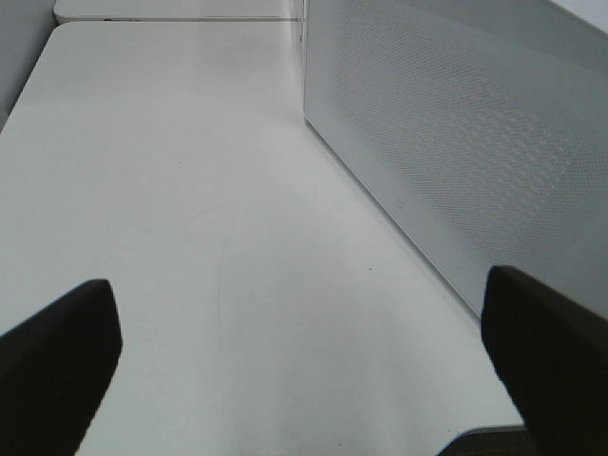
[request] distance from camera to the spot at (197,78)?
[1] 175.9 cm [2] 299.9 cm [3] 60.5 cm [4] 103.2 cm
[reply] [3] 60.5 cm
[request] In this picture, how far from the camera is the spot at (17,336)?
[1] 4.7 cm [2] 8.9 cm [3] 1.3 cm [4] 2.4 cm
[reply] [2] 8.9 cm
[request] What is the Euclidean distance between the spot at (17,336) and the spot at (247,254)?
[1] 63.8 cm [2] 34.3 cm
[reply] [2] 34.3 cm
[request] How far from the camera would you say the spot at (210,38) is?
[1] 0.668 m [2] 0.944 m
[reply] [1] 0.668 m
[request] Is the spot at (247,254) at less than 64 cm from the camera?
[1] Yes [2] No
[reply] [1] Yes
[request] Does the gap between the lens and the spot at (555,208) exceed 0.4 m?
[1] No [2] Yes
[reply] [1] No
